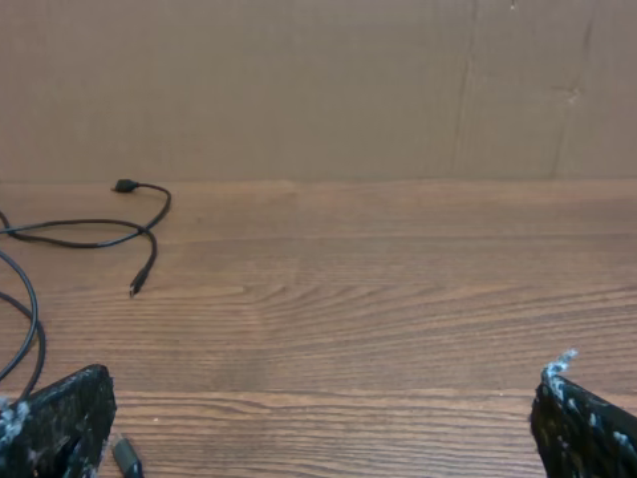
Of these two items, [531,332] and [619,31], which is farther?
[619,31]

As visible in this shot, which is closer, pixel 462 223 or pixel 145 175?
pixel 462 223

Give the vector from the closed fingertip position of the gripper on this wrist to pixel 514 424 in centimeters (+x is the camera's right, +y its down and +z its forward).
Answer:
(12.4, 8.5, 17.6)

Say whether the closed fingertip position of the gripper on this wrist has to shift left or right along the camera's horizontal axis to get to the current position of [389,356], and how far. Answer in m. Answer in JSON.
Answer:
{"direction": "right", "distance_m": 0.052}

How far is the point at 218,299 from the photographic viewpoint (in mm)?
391

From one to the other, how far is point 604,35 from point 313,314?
1.636 ft

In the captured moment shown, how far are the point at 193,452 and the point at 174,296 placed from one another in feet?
0.537

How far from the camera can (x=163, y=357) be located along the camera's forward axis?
0.331 m

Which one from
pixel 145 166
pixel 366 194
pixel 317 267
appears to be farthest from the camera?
pixel 145 166

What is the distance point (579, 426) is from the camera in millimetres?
77

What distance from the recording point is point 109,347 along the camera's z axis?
0.342 metres

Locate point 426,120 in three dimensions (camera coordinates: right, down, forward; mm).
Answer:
(146, -160, 578)

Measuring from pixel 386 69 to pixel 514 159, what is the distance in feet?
0.725

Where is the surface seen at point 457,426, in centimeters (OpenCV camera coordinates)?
(8.8, 12.0, 27.1)

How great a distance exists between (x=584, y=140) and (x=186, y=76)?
0.544m

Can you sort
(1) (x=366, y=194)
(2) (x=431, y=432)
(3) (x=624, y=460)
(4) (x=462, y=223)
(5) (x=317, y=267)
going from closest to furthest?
1. (3) (x=624, y=460)
2. (2) (x=431, y=432)
3. (5) (x=317, y=267)
4. (4) (x=462, y=223)
5. (1) (x=366, y=194)

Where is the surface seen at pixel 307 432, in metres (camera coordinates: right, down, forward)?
(-0.007, 0.122, 0.272)

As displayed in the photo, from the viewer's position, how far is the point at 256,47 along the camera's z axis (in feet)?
1.782

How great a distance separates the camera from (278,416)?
0.283 metres

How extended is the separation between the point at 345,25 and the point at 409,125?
15.1cm

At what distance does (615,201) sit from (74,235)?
660 mm

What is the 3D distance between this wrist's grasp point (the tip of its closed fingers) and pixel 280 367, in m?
0.234

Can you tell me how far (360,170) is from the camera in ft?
2.022

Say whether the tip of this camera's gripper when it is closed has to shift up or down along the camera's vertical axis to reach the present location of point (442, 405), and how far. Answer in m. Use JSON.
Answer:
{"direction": "down", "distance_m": 0.077}

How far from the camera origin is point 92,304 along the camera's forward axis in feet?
1.276

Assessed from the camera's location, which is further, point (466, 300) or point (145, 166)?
point (145, 166)

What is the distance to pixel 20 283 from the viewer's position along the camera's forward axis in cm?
42.1
